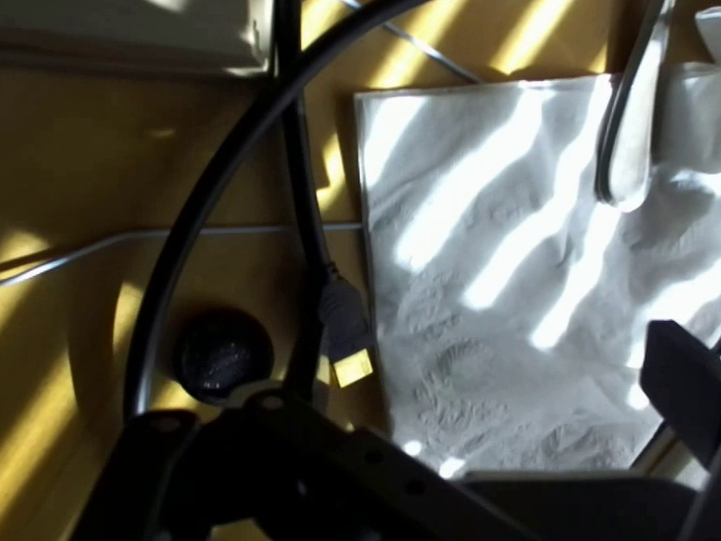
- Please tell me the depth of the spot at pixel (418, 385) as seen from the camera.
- Around 20.5 centimetres
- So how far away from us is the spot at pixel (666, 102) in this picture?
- Around 21.2 centimetres
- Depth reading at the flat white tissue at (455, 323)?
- Around 21.0 centimetres
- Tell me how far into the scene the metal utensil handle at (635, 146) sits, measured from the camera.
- Around 21.4 centimetres
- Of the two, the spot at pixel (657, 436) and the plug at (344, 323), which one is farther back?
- The spot at pixel (657, 436)
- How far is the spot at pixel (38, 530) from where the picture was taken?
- Around 19.2 centimetres
